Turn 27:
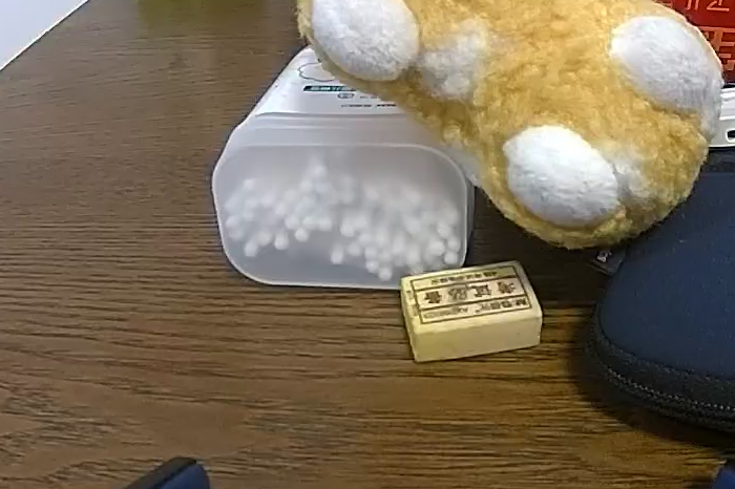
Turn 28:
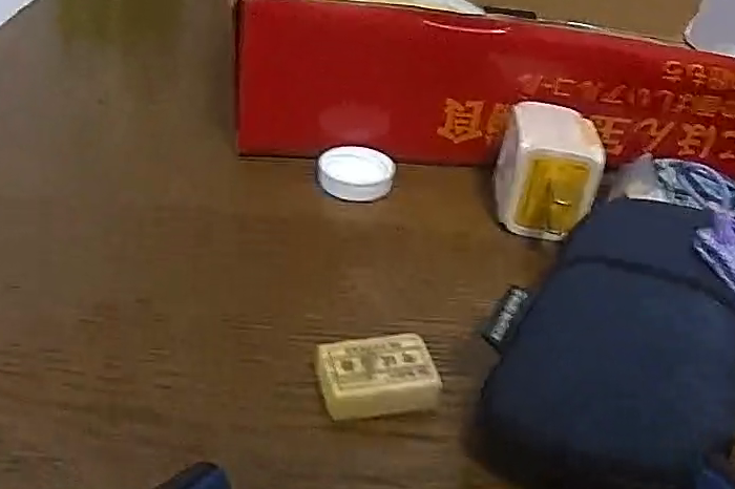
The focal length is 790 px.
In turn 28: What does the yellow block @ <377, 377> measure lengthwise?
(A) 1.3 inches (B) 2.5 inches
A
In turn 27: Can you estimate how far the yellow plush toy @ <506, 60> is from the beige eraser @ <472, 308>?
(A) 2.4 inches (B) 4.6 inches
A
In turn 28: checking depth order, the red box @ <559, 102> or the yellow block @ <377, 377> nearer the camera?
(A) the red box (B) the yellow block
B
